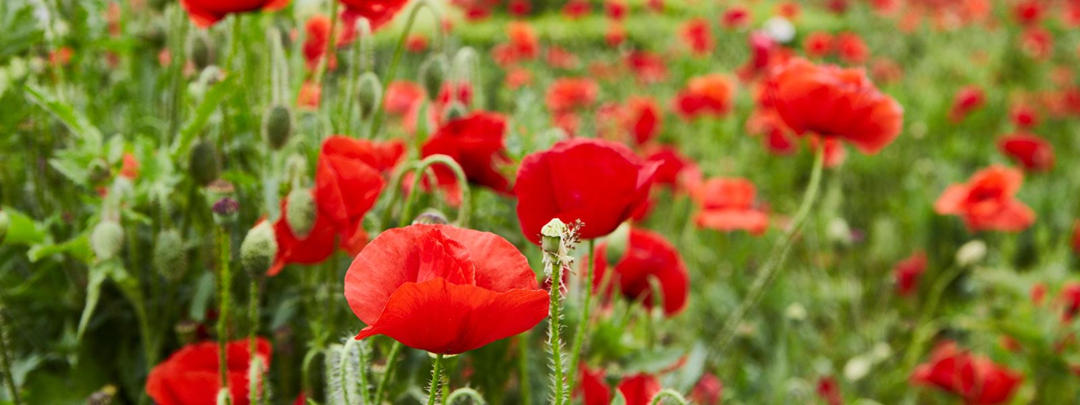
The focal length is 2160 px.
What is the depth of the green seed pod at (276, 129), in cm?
98.3
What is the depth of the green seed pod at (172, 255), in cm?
96.3
